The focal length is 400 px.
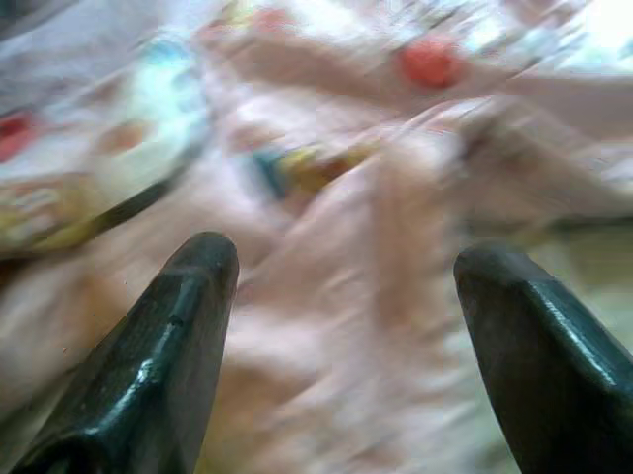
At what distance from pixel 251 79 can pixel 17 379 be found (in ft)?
0.91

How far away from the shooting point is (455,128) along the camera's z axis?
26.5cm

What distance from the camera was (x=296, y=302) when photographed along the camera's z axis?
0.23 m

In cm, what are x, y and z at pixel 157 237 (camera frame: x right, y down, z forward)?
(-8.5, 0.0, 20.6)

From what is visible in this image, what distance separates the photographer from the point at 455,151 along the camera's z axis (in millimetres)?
250

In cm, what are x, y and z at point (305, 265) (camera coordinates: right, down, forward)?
(-1.0, 1.6, 23.6)

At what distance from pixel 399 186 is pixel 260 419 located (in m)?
0.15

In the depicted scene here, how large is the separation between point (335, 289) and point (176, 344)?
18.0 cm

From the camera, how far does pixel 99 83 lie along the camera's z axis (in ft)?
1.01

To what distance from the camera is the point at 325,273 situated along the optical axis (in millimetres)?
238

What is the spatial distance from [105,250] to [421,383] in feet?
0.59

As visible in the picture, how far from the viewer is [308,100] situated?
34.5 cm

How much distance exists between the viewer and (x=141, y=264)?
20.0 cm

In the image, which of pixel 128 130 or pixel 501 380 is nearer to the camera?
pixel 501 380

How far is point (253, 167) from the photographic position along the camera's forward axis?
271 mm

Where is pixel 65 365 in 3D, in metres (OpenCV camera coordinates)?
(-0.142, 0.071, 0.217)

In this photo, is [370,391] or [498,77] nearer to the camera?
[370,391]

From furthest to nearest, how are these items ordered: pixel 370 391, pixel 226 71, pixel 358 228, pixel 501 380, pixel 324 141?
pixel 226 71, pixel 324 141, pixel 358 228, pixel 370 391, pixel 501 380

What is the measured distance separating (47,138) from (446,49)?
327 mm

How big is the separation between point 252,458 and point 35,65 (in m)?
0.38

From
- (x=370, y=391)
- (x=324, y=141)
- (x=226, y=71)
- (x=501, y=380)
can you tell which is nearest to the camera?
(x=501, y=380)

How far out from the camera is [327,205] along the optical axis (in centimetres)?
25.2
